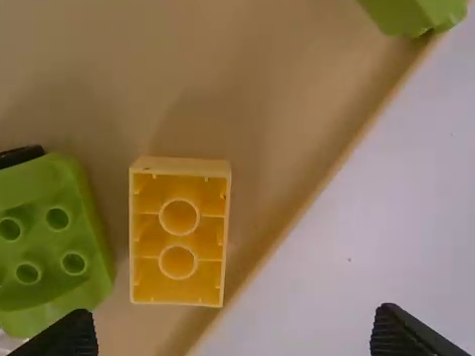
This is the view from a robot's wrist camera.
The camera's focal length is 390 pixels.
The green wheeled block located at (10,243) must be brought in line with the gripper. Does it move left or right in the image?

right

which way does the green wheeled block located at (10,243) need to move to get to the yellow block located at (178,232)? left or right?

right

